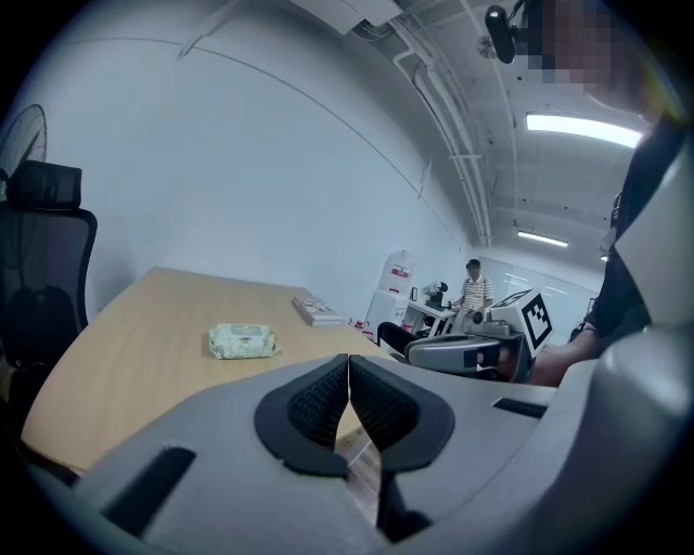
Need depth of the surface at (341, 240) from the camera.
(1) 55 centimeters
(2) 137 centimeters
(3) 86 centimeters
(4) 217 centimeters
2
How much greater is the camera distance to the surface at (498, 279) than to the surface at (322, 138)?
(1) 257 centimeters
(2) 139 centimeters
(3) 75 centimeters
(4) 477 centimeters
1
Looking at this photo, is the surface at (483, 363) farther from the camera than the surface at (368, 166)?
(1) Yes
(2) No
2
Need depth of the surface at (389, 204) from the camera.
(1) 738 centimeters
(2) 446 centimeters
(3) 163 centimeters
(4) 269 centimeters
3
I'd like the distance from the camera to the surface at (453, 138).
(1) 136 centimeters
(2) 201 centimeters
1
